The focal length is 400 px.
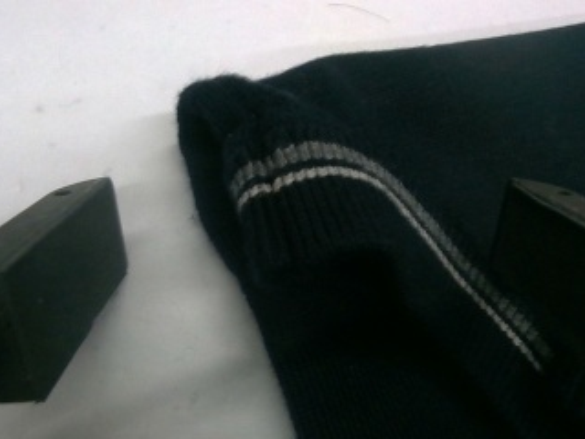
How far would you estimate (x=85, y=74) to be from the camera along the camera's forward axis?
0.138 metres

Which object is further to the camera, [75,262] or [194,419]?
[194,419]

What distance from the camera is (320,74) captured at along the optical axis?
0.440 feet

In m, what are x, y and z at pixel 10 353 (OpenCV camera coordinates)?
(-0.043, 0.021, 0.060)

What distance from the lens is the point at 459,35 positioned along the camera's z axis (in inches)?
6.99

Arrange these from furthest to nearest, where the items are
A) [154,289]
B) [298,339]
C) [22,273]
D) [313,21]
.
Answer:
1. [313,21]
2. [154,289]
3. [298,339]
4. [22,273]

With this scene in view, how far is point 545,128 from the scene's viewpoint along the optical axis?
158 millimetres

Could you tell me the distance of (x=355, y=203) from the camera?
92 mm

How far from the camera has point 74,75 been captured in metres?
0.137

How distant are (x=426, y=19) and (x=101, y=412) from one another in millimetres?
195

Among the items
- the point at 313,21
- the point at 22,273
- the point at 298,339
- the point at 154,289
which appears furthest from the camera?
the point at 313,21

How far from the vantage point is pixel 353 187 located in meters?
0.094

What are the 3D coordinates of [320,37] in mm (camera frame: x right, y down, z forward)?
(12, -75, 163)

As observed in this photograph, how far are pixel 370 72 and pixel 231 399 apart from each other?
0.120m

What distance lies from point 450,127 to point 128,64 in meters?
0.119

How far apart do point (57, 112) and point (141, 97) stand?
0.028 m

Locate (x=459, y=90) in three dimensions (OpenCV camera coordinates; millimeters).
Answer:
(63, -49, 150)

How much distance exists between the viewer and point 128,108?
0.138 metres

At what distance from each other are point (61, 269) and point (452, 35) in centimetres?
18.0

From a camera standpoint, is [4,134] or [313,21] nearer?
[4,134]

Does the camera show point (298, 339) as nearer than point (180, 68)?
Yes

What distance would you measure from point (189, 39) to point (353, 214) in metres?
0.105

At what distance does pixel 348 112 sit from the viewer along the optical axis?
13.1 cm
